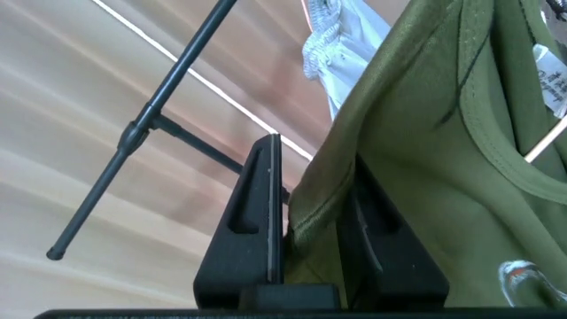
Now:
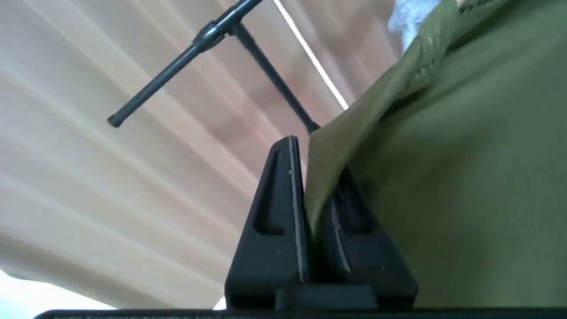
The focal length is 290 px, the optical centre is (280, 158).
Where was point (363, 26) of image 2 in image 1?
[286, 72]
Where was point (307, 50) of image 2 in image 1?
[241, 108]
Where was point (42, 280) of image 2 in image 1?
out of view
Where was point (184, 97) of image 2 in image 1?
[134, 193]
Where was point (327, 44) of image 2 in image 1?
[259, 99]
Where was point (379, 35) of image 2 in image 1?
[303, 75]
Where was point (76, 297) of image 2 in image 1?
out of view
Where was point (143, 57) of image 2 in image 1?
[78, 168]
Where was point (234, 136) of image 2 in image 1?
[198, 213]
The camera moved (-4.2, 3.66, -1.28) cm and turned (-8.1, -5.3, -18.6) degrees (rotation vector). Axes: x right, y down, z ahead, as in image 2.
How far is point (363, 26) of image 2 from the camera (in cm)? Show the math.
In image 1: (286, 72)
Lens distortion: small
Without the rotation = (286, 72) rotated by (8.1, 5.3, 18.6) degrees = (349, 36)
Parallax in x = 349 - 363 = -14 px
Pixels from centre = 349 - 280 = 69 px
Depth = (focal length * move right - pixels from centre * move ahead) / parallax = (290 * (-4.2) - 69 * (-1.28)) / (-14) = (-1218 - (-88.32)) / (-14) = -1129.68 / (-14) = 80.7 cm
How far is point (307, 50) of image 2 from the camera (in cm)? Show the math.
In image 1: (241, 108)
Lens distortion: small
Without the rotation = (241, 108) rotated by (8.1, 5.3, 18.6) degrees = (292, 60)
Parallax in x = 292 - 307 = -15 px
Pixels from centre = 292 - 280 = 12 px
Depth = (focal length * move right - pixels from centre * move ahead) / parallax = (290 * (-4.2) - 12 * (-1.28)) / (-15) = (-1218 - (-15.36)) / (-15) = -1202.64 / (-15) = 80.2 cm
